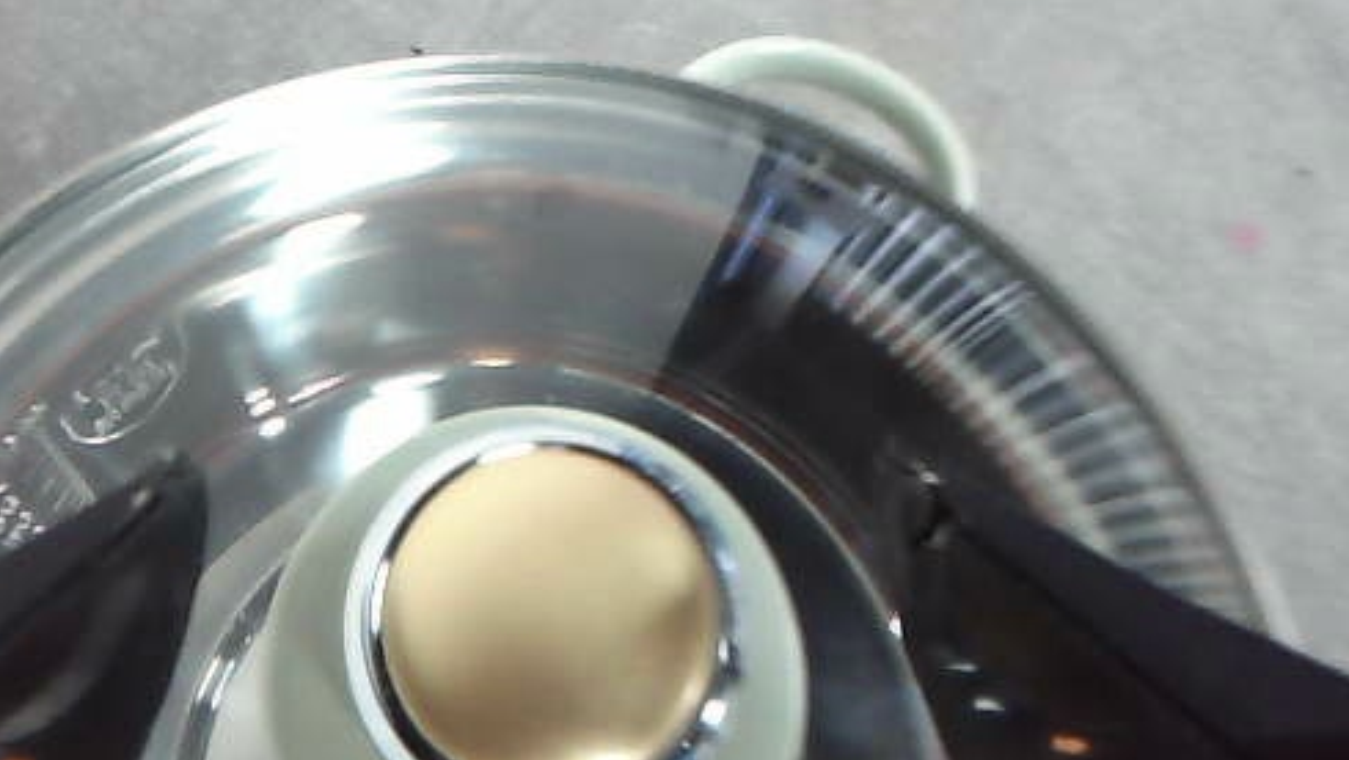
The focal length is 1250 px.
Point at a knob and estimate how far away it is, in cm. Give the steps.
Pixel: (549, 618)
Opposite edges: (413, 721), (688, 523)
Apparent span = sqrt((688 - 413)^2 + (721 - 523)^2) = 339 px
Actual span: about 3.7 cm
Distance = focal length * actual span / apparent span = 1250 * 3.7 / 339 = 13.6 cm
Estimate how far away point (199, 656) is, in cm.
22.8
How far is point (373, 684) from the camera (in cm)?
13.7
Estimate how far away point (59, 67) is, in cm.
40.6
